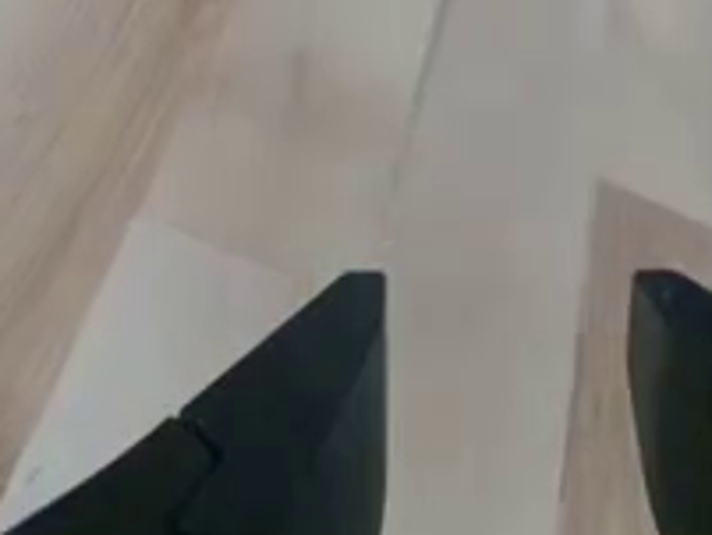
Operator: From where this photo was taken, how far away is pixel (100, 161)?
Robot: In camera coordinates, pixel (100, 161) has a depth of 212 millimetres.
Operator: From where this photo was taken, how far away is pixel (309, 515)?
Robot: In camera coordinates, pixel (309, 515) has a depth of 69 millimetres.
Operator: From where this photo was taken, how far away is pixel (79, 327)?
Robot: In camera coordinates, pixel (79, 327) has a depth of 194 millimetres.
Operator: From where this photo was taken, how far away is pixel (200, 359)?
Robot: In camera coordinates, pixel (200, 359) has a depth of 198 millimetres.
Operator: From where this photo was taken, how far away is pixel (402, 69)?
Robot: In camera coordinates, pixel (402, 69) has a depth of 253 millimetres.
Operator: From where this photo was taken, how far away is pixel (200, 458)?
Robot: In camera coordinates, pixel (200, 458) has a depth of 71 millimetres.
